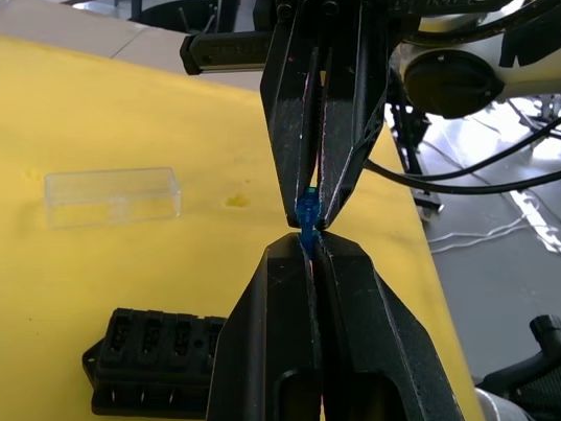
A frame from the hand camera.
In terms of distance from the camera, by what margin does the point at column 394, row 31 exceed the small blue fuse at column 306, row 215? Give it in millimeters. Roughly is fine. Answer in a sentence.
=> The depth offset of the point at column 394, row 31 relative to the small blue fuse at column 306, row 215 is 45 mm.
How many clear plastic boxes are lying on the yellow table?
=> There is one clear plastic box.
Need to know if the point at column 108, row 408 is further from the camera than the point at column 410, row 240. Reply YES or NO.
=> NO
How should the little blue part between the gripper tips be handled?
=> Grip it gently but steadily so that it doesn't slip or get crushed.
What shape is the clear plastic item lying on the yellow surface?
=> A rectangular box
The point at column 97, row 356 is how far from the camera? Give it in millimeters. Roughly is fine. Answer in a sentence.
=> The distance between the lens and the point at column 97, row 356 is 198 mm.
Please tell me the depth of the point at column 332, row 87 as seen from the camera. Give it in millimeters. Roughly is fine. Answer in a sentence.
=> The picture puts the point at column 332, row 87 at a depth of 105 mm.
